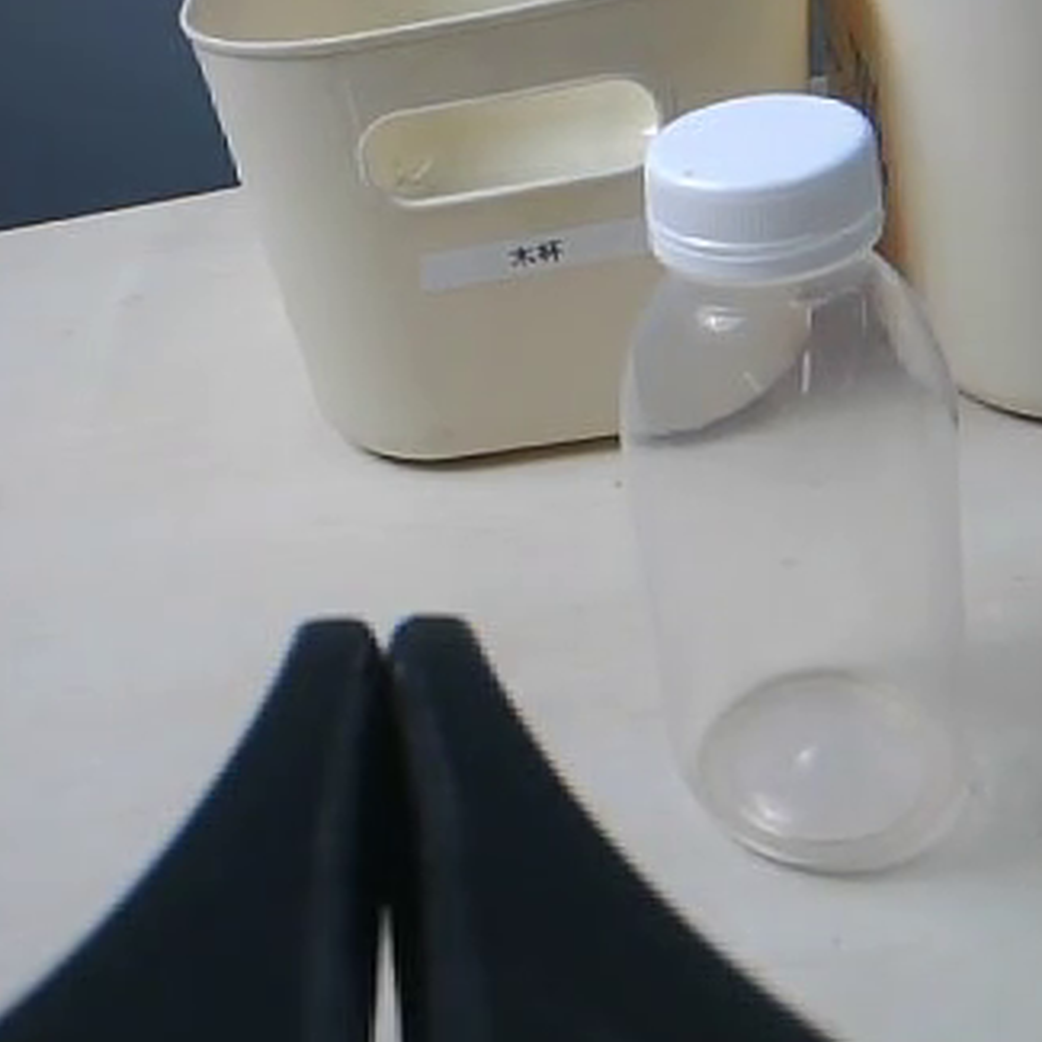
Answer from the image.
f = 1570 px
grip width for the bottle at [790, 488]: 63 mm
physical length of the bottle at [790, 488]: 167 mm
